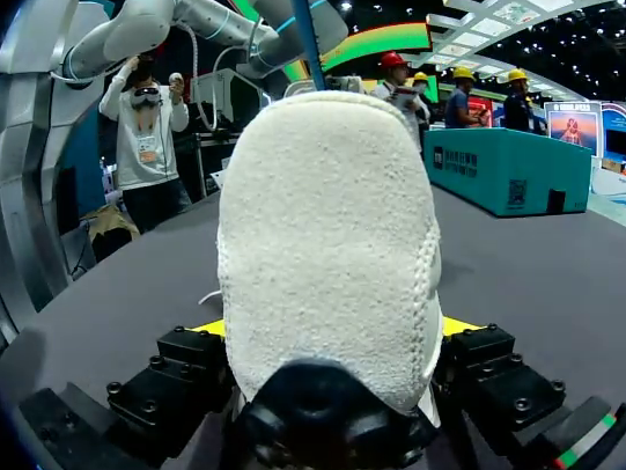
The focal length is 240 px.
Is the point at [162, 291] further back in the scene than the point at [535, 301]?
Yes.
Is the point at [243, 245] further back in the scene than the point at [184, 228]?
No.
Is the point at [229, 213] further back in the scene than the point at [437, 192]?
No.
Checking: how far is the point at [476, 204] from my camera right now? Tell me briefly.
The point at [476, 204] sits about 374mm away.
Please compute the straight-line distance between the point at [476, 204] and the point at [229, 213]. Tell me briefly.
Around 446mm.
